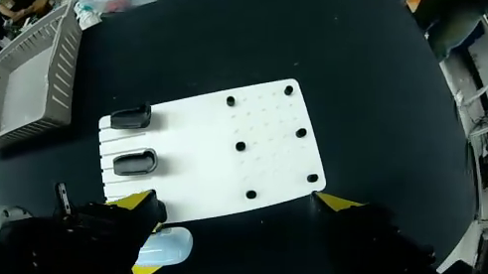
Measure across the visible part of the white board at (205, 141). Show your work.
Actual size ≈ 15.9 cm
Edges: (196, 96), (221, 216)
Size in the image = √((221 − 196)² + (216 − 96)²) = 123 px
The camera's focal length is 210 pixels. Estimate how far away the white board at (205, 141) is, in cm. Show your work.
Distance from the camera = focal length × actual size / size in the image = 210 × 15.9 / 123 = 27.1 cm
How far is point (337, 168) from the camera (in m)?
0.260
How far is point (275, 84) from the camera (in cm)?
28.5
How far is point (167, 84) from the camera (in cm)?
29.6
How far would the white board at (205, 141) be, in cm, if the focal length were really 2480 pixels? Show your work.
Distance from the camera = focal length × actual size / size in the image = 2480 × 15.9 / 123 = 320.6 cm
